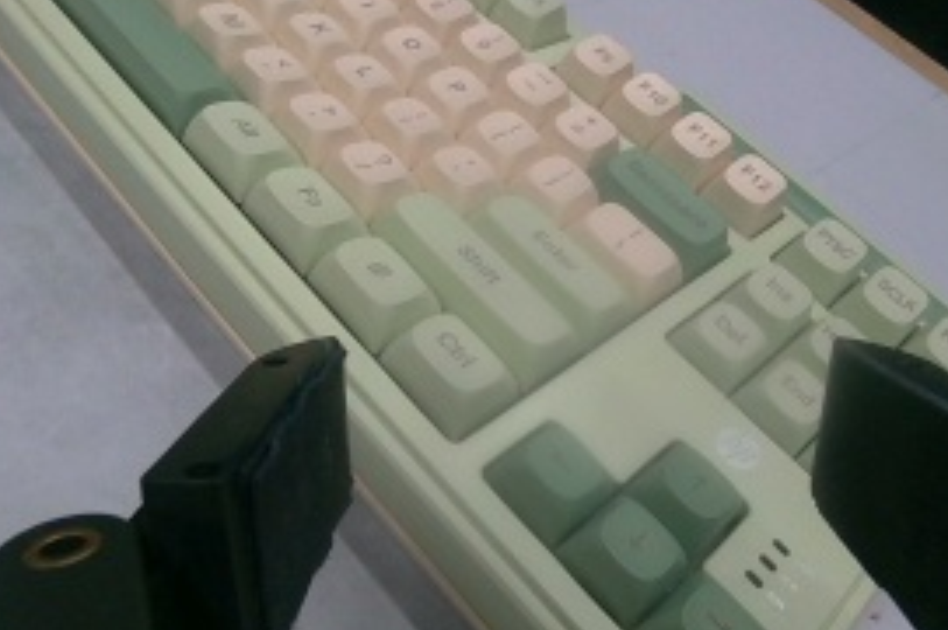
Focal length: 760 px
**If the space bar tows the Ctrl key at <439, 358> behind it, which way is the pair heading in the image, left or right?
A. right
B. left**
B.

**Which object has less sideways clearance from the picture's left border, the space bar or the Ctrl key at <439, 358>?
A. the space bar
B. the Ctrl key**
A.

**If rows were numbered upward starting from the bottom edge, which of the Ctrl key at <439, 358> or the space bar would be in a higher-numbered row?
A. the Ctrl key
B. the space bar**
B.

